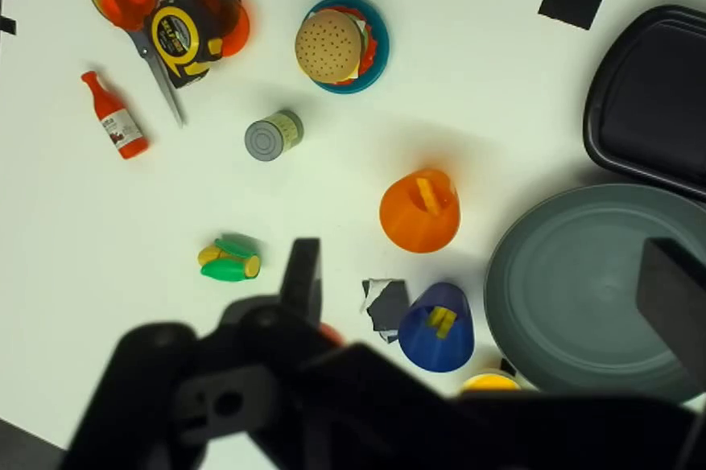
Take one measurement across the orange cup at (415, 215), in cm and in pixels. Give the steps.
True size ≈ 8.4 cm
Opposite edges: (383, 230), (457, 196)
Size in pixels = √((457 − 383)² + (230 − 196)²) = 81 px
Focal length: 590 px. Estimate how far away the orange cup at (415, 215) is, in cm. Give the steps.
Distance from the camera = focal length × true size / size in pixels = 590 × 8.4 / 81 = 61.2 cm
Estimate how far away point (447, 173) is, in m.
0.631
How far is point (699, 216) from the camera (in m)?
0.554
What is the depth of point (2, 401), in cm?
92.7
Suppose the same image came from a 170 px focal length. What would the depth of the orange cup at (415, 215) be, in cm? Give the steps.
Distance from the camera = focal length × true size / size in pixels = 170 × 8.4 / 81 = 17.6 cm
